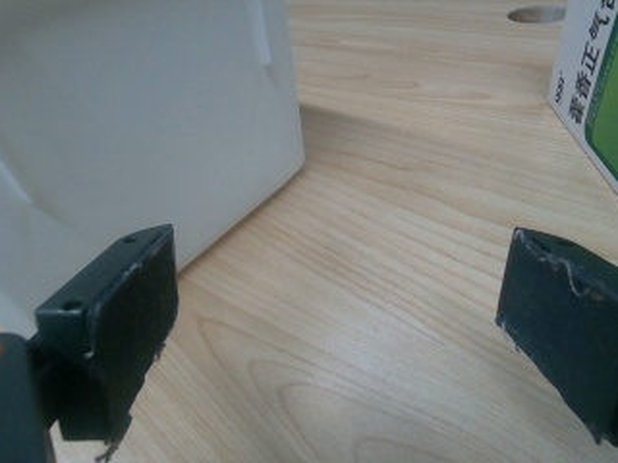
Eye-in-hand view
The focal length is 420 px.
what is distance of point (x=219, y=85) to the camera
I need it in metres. 0.158 metres
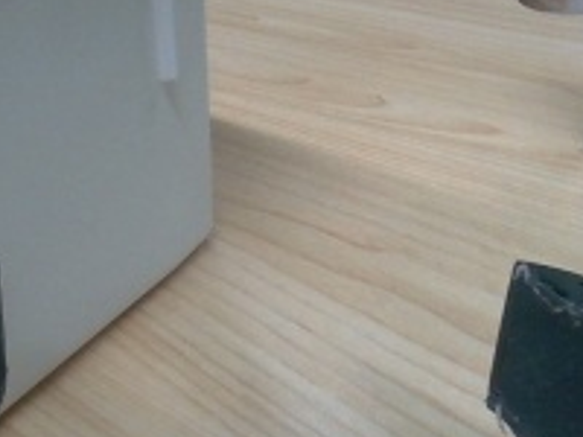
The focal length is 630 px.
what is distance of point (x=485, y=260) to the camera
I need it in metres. 0.209 metres
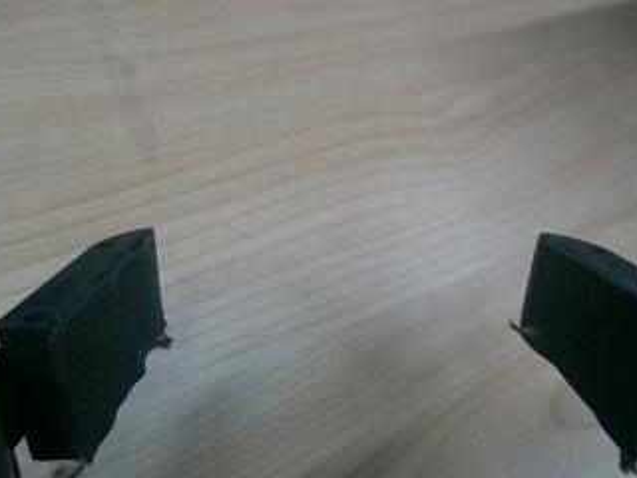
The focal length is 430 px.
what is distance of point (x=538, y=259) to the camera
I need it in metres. 0.093 metres
